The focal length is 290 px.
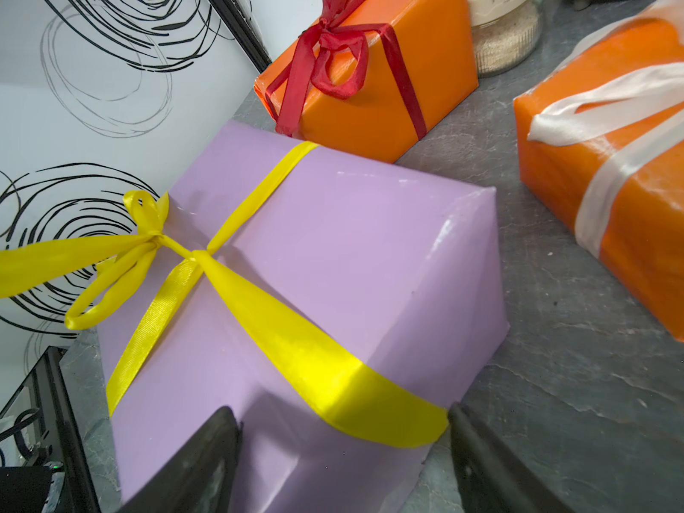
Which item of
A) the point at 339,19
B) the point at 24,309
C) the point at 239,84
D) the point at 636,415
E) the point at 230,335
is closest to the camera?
the point at 230,335

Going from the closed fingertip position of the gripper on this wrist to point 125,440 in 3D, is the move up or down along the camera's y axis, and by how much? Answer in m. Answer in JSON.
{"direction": "down", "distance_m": 0.023}

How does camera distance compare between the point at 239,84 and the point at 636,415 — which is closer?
the point at 636,415

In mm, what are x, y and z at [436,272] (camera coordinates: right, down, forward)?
(31, 5, 94)

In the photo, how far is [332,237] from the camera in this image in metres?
0.118

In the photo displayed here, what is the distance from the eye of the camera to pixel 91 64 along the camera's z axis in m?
0.509

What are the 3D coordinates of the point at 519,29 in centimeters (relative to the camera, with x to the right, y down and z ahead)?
(16.5, -19.7, 26.4)

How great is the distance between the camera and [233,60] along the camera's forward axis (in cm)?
68.6

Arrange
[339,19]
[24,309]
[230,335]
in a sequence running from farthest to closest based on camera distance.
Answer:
[24,309] > [339,19] > [230,335]

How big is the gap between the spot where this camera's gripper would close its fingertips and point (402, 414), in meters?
0.025

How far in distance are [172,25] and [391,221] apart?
2.424 feet

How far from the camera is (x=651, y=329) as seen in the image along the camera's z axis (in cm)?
15.5

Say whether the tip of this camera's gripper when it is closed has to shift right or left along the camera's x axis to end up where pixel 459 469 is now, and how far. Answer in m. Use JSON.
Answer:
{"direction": "right", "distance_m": 0.036}

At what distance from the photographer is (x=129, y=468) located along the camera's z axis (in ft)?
0.374

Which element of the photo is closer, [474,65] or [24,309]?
[474,65]

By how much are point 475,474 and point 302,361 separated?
57 mm

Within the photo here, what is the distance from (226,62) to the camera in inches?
26.56

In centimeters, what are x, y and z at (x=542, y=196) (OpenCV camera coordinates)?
(14.4, -4.1, 20.6)

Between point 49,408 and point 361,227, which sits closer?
point 361,227

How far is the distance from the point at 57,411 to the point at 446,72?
64.9cm

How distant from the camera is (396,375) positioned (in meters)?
0.098

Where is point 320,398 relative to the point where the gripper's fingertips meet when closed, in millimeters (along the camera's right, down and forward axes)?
(-7, -10, -9)

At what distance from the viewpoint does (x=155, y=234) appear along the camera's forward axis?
0.155m

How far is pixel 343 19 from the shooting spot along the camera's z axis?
27.8 centimetres

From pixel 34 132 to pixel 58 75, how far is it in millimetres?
99

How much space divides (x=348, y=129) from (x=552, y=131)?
0.528 ft

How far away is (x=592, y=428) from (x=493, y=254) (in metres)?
0.116
